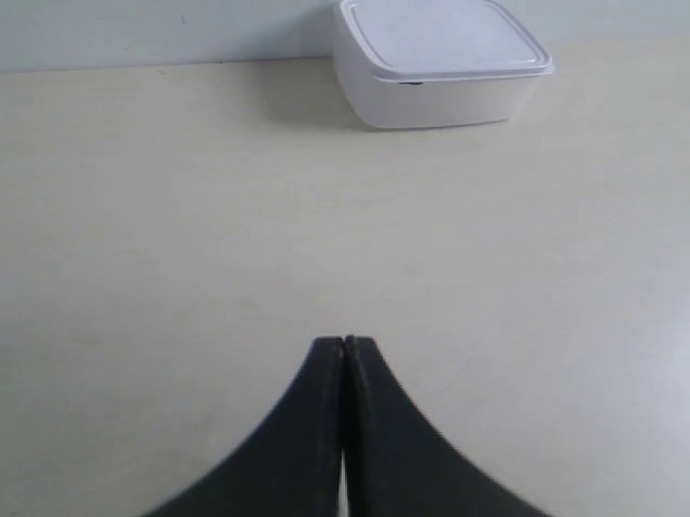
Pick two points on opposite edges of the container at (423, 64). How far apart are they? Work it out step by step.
Real span ≈ 20.8 cm
Edges: (334, 64), (552, 64)
Span in the image = 552 - 334 = 218 px
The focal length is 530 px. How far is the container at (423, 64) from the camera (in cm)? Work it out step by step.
Depth = focal length · real span / span in the image = 530 · 20.8 / 218 = 50.6 cm
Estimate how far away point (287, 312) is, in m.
0.35
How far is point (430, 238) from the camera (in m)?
0.42
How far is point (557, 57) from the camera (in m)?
0.65
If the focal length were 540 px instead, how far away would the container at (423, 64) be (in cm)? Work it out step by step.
Depth = focal length · real span / span in the image = 540 · 20.8 / 218 = 51.5 cm
